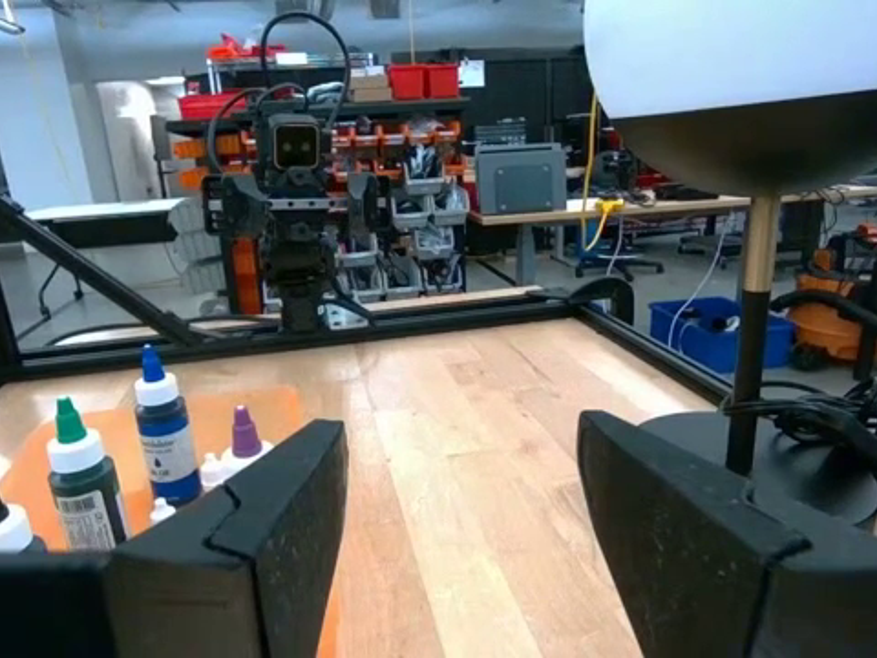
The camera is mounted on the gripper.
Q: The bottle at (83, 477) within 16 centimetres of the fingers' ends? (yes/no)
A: no
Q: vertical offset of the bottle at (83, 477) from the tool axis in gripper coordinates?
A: 12.6 centimetres down
